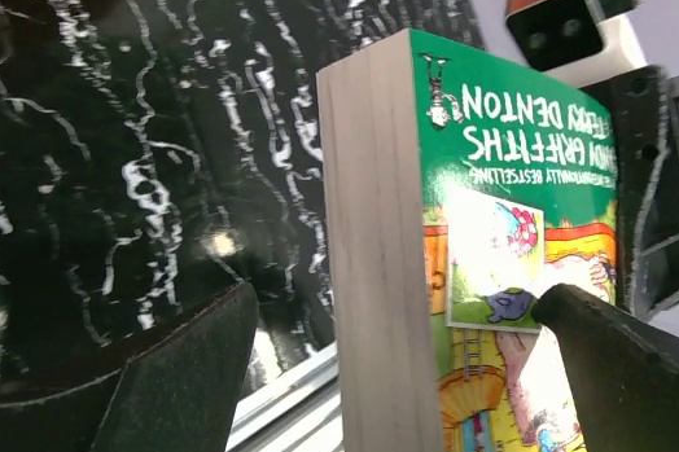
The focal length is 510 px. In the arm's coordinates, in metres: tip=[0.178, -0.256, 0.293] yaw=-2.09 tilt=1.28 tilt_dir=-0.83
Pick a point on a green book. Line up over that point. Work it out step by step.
Green book: pixel (471, 165)
Going straight down, the gripper lands at: (107, 335)
Offset right in the image ≈ -0.004 m
Offset up in the image ≈ 0.031 m
Image right, in the arm's axes = (cos(yaw), sin(yaw)) = (cos(-2.09), sin(-2.09)) = (-0.496, -0.868)
Image up, in the arm's axes = (-sin(yaw), cos(yaw)) = (0.868, -0.496)
Move = offset right × image right + offset up × image up = -0.004 × (-0.496, -0.868) + 0.031 × (0.868, -0.496) = (0.029, -0.012) m
Goal = tip + move = (0.178, -0.256) + (0.029, -0.012) = (0.207, -0.268) m
Length of the move = √(0.029² + (-0.012)²) = 0.031 m
Lined up to begin with (within 0.02 m)? 0.031 ≥ 0.02, so no
